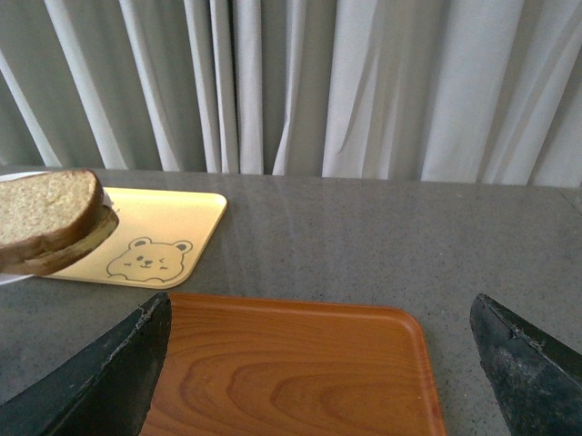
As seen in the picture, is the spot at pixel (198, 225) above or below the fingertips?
above
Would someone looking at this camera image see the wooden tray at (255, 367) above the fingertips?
no
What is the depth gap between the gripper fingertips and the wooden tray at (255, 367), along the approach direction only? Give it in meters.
0.156m
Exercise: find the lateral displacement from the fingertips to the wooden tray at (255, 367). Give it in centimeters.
4.2cm left
